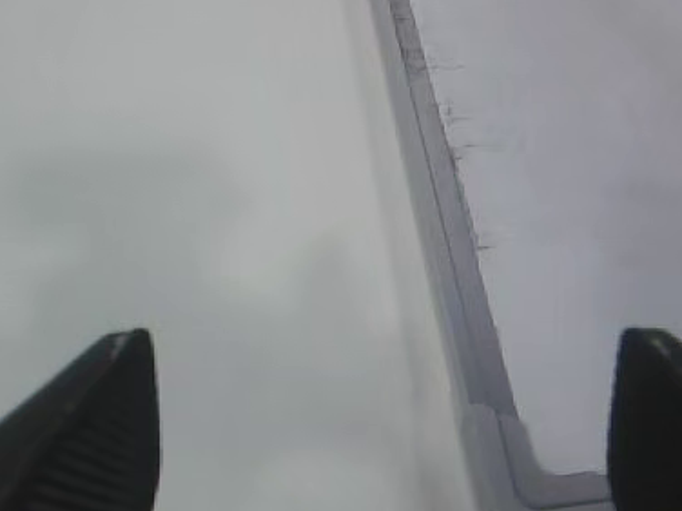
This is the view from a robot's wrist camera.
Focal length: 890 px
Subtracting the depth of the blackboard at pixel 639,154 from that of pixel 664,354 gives -27.6 centimeters.
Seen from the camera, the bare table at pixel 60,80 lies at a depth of 42.8 centimeters.
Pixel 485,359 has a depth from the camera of 33.4 centimeters.
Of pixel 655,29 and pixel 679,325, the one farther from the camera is pixel 655,29.
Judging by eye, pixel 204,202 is 38.7 centimeters from the camera.
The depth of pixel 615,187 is 37.5 centimeters.
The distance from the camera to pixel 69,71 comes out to 43.1 centimeters.
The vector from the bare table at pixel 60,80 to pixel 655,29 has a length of 28.9 centimeters.
